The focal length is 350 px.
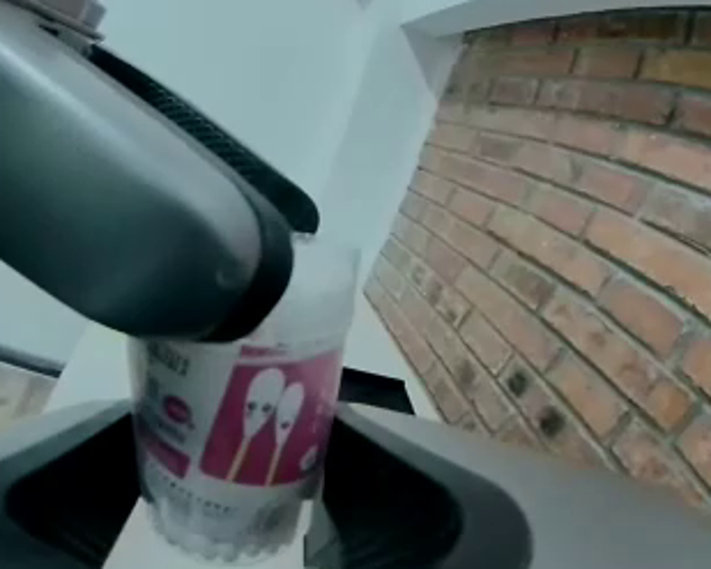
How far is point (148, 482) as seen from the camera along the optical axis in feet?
0.28

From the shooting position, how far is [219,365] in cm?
6.9

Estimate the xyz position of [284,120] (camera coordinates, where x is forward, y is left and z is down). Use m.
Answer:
(0.818, 0.166, -0.418)

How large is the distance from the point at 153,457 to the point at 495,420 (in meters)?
0.56

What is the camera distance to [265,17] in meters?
0.68

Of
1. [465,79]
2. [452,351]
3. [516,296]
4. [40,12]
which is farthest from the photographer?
[465,79]

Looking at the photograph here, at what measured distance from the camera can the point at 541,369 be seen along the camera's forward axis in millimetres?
495

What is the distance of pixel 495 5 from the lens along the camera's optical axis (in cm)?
48.6

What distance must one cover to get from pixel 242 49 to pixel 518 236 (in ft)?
2.38

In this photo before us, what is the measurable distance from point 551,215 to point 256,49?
0.73m

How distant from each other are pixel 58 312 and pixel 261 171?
1.15 m

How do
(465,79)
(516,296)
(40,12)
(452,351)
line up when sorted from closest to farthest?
(40,12)
(516,296)
(452,351)
(465,79)

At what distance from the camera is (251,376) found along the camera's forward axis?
2.82 inches

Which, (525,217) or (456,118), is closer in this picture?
(525,217)

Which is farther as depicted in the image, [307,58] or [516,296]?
[307,58]

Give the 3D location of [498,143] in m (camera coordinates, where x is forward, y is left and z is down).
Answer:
(0.633, -0.276, -0.249)

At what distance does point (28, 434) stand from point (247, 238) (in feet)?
0.26

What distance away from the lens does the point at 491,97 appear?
65.4 centimetres

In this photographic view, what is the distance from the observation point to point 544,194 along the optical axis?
539mm

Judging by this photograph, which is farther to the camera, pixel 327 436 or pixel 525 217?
pixel 525 217

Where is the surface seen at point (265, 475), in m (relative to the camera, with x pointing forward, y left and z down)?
(0.084, 0.020, 0.050)

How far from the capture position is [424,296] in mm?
753

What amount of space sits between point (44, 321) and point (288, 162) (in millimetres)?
938
